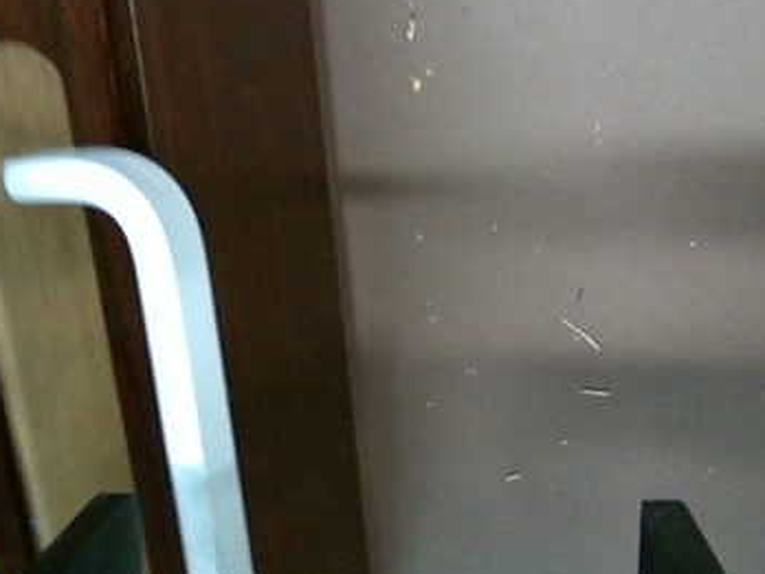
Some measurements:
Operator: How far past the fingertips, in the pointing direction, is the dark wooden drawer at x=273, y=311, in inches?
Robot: Still 4.1in.
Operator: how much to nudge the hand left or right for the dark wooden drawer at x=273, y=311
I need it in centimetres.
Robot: Should be 4.0cm to the left.
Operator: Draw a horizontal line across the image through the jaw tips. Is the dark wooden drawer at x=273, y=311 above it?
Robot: Yes.
